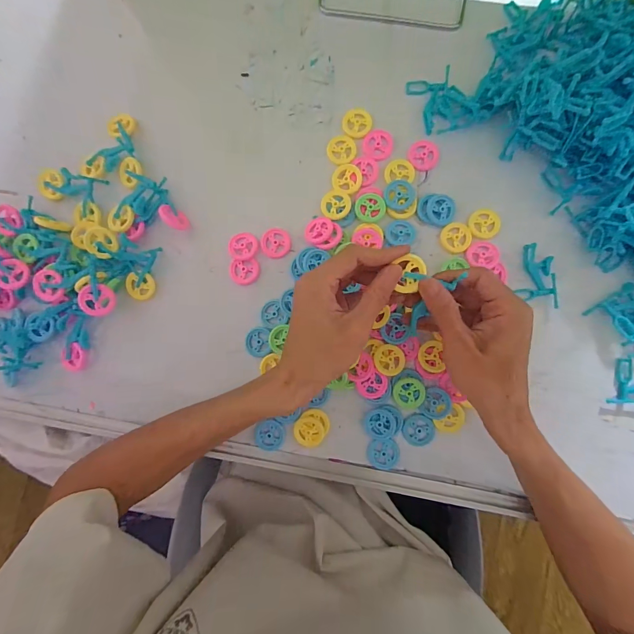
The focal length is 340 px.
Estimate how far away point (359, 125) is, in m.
0.34
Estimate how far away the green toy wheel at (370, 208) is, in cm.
33.3
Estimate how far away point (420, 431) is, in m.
0.32
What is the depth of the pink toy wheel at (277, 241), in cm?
34.1
